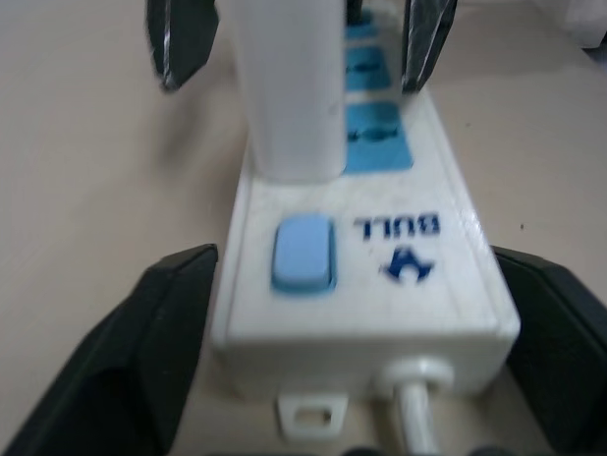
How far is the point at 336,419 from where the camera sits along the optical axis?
83mm

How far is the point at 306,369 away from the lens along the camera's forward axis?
2.98 inches

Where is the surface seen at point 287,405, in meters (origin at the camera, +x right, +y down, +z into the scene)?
(-0.004, 0.039, 0.085)

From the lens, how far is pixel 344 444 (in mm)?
82

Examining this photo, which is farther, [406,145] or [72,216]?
[72,216]

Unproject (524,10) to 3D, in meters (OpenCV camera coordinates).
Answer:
(0.128, -0.126, 0.219)

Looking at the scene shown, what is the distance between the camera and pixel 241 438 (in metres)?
0.085

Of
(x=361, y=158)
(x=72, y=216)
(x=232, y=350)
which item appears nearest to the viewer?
(x=232, y=350)

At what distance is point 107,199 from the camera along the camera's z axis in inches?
5.67

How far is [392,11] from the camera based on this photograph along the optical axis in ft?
0.496

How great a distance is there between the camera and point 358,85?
0.388 ft

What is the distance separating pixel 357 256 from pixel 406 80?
2.07 inches

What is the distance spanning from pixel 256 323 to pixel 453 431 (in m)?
0.050

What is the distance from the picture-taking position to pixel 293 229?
0.082 metres

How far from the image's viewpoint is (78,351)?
6.4 cm

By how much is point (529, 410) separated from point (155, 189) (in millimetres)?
134

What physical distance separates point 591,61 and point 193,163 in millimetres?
191

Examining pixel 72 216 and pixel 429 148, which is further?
pixel 72 216

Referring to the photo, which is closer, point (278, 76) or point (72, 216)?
point (278, 76)

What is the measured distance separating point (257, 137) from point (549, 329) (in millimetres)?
72

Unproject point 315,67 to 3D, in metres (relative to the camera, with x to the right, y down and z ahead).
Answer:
(0.002, -0.032, 0.076)

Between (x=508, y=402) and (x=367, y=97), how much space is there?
0.087m

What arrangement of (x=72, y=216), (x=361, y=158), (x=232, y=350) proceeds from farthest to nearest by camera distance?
(x=72, y=216) > (x=361, y=158) > (x=232, y=350)
